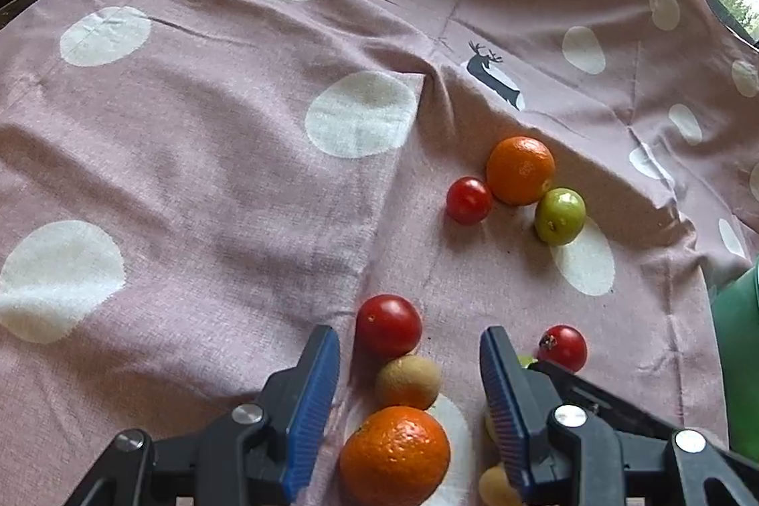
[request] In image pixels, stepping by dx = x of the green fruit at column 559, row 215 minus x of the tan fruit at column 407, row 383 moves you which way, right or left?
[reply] right
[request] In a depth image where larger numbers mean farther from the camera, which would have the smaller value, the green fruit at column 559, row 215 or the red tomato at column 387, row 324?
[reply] the red tomato
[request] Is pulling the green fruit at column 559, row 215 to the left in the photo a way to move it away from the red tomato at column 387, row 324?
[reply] no
